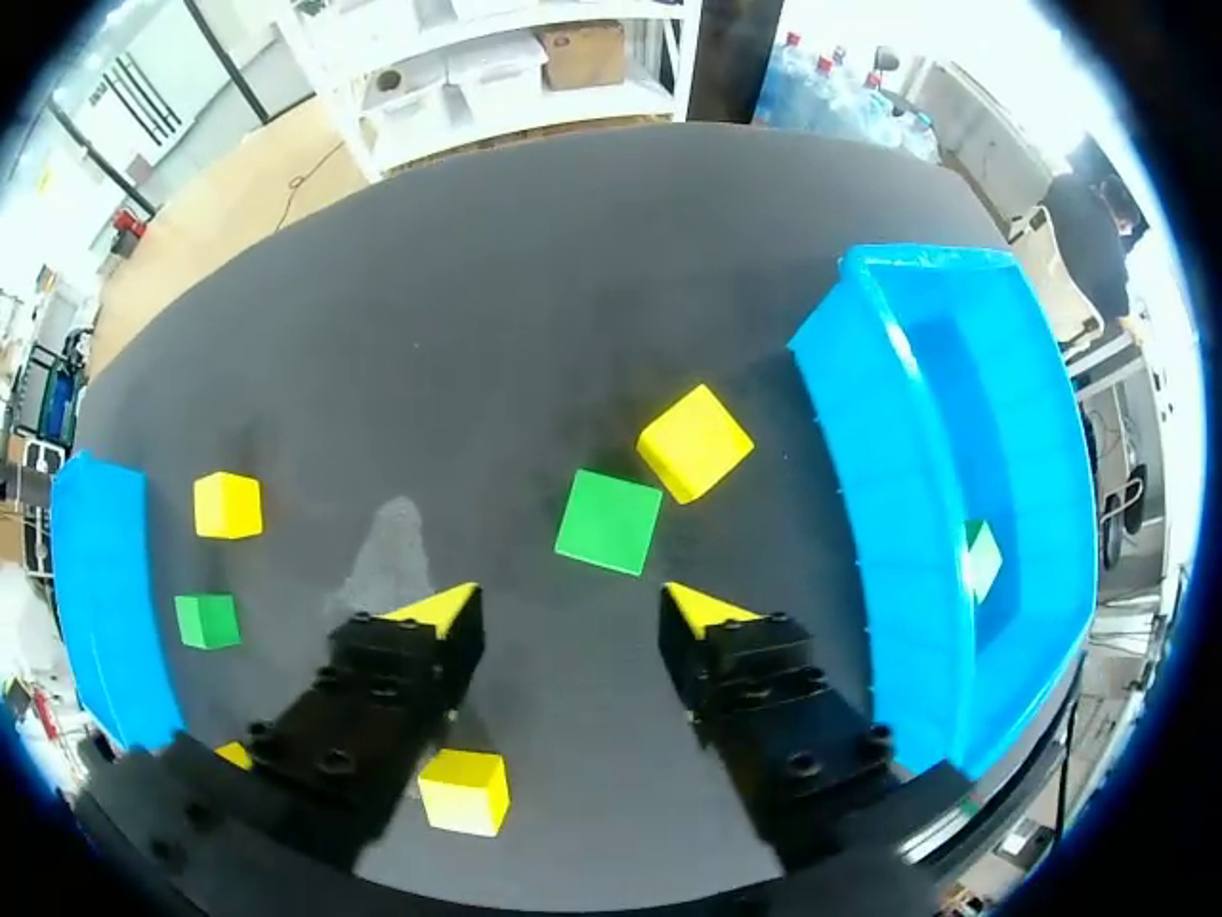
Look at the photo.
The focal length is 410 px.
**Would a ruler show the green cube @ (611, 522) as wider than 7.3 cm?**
no

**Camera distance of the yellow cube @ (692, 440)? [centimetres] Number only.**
13.2

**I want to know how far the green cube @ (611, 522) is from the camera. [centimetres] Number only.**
12.7

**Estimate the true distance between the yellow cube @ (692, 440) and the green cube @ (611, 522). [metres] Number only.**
0.038

